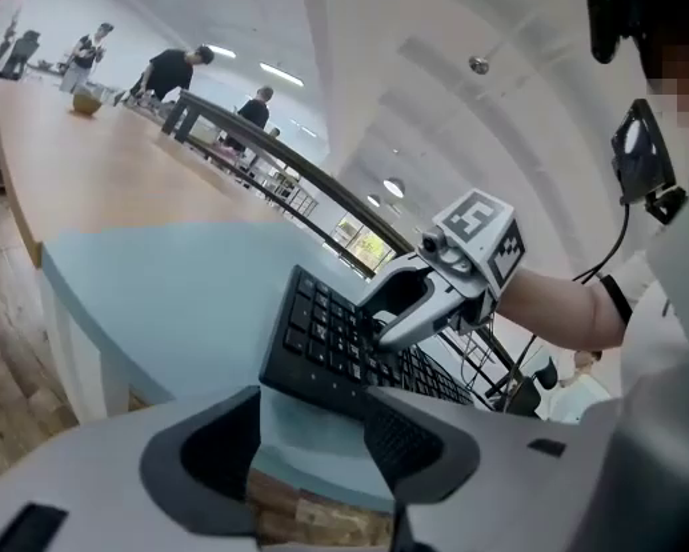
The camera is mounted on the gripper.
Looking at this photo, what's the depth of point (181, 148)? 23.3in
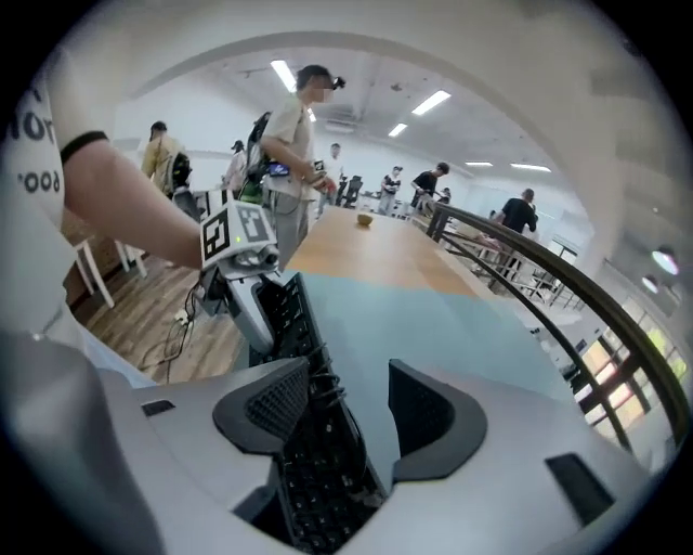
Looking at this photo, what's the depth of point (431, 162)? 166.1in
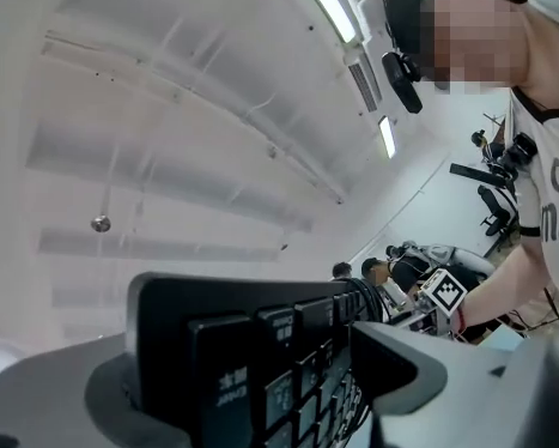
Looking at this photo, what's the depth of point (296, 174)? 126.8in
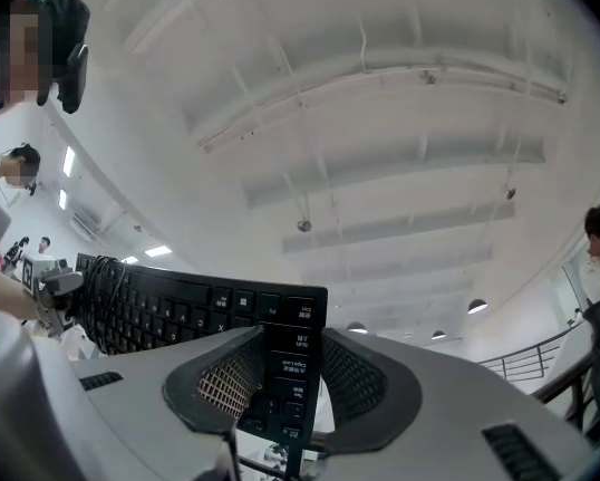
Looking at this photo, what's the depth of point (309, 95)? 58.4in
